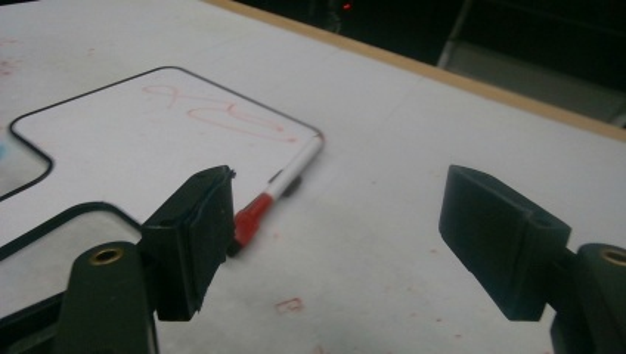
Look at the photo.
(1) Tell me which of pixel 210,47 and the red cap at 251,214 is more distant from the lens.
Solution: Pixel 210,47
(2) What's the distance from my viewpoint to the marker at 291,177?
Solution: 23.6 centimetres
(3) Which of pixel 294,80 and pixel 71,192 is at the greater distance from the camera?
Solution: Pixel 294,80
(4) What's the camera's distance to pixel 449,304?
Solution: 18.1 centimetres
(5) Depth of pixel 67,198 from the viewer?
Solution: 19.8 centimetres
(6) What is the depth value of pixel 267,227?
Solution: 20.5 centimetres
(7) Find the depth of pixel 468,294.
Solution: 18.7 centimetres
